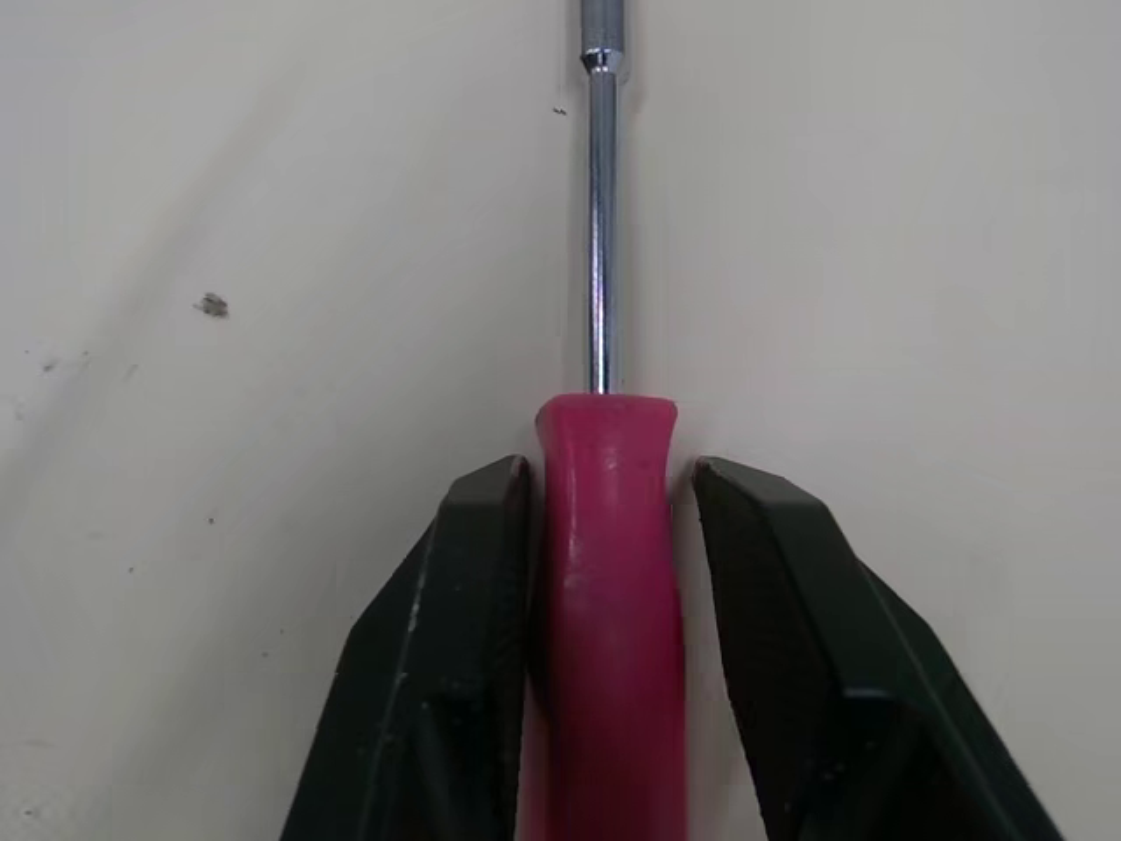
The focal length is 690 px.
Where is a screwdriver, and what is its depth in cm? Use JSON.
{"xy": [613, 684], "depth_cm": 8.1}
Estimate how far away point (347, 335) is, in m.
0.101
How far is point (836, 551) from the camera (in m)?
0.070
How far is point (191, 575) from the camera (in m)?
0.094
